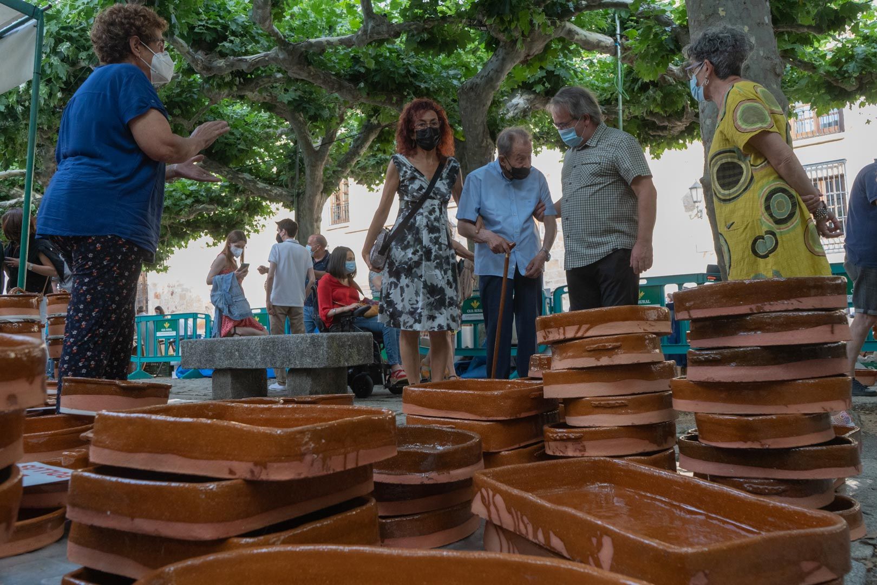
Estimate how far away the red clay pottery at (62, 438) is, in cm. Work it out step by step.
Opposite edges: (24, 431), (92, 428)
Physical span ≈ 23.8 cm
Apparent span = √((92 − 24)² + (431 − 428)²) = 68 px
Focal length ≈ 730 px
Depth = focal length × physical span / apparent span = 730 × 23.8 / 68 = 255.5 cm
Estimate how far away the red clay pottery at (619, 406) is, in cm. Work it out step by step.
Opposite edges: (564, 414), (672, 406)
Physical span ≈ 35.3 cm
Apparent span = √((672 − 564)² + (414 − 406)²) = 108 px
Depth = focal length × physical span / apparent span = 730 × 35.3 / 108 = 238.6 cm
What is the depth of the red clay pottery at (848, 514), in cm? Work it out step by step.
Opposite edges: (834, 498), (866, 534)
Physical span ≈ 13.4 cm
Apparent span = √((866 − 834)² + (534 − 498)²) = 48 px
Depth = focal length × physical span / apparent span = 730 × 13.4 / 48 = 203.8 cm
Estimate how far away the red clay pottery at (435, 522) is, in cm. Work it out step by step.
Opposite edges: (380, 537), (479, 519)
Physical span ≈ 27.7 cm
Apparent span = √((479 − 380)² + (537 − 519)²) = 101 px
Depth = focal length × physical span / apparent span = 730 × 27.7 / 101 = 200.2 cm
